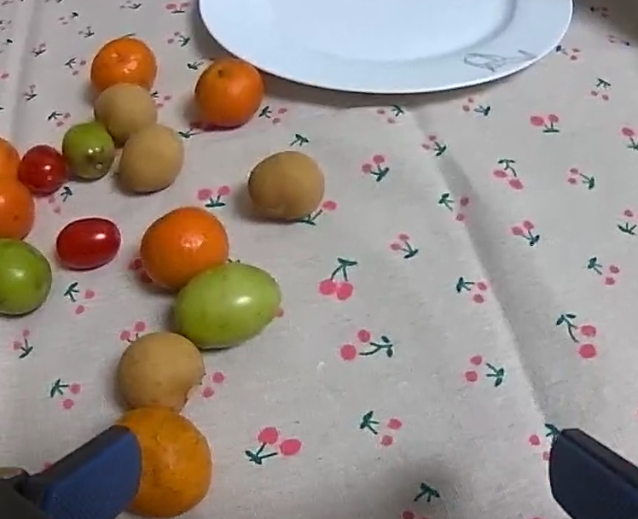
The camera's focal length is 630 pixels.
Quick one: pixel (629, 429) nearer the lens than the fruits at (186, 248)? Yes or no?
yes
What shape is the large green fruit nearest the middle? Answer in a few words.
Oval, like an egg
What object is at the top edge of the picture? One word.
Plate
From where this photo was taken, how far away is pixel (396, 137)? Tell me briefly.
Seen from the camera, pixel (396, 137) lies at a depth of 267 mm.
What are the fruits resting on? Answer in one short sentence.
The fruits are resting on a patterned cloth.
